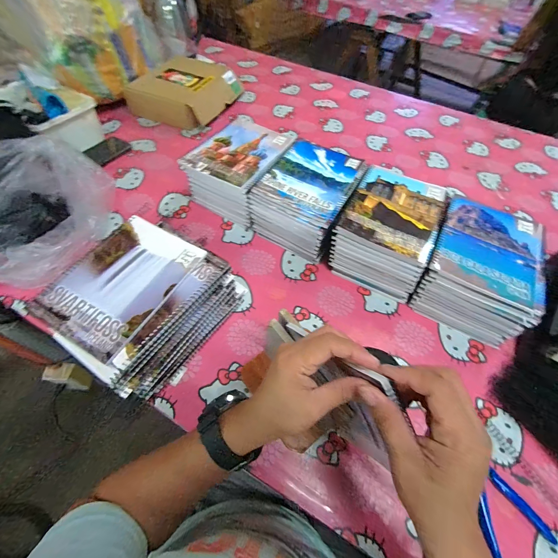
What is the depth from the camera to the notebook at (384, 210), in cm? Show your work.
Edges: (351, 197), (437, 229)
Real span across the line of sight: about 16.4 cm
Apparent span = sqrt((437 - 351)^2 + (229 - 197)^2) = 92 px
Focal length: about 280 px
Distance from the camera = focal length * real span / apparent span = 280 * 16.4 / 92 = 49.9 cm
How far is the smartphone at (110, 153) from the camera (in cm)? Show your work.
Edges: (93, 161), (126, 142)
Real span across the line of sight: about 9.9 cm
Apparent span = sqrt((126 - 93)^2 + (161 - 142)^2) = 38 px
Distance from the camera = focal length * real span / apparent span = 280 * 9.9 / 38 = 72.9 cm
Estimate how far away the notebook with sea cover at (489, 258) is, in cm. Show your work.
Edges: (436, 247), (543, 285)
Real span across the line of sight: about 18.6 cm
Apparent span = sqrt((543 - 436)^2 + (285 - 247)^2) = 114 px
Distance from the camera = focal length * real span / apparent span = 280 * 18.6 / 114 = 45.7 cm
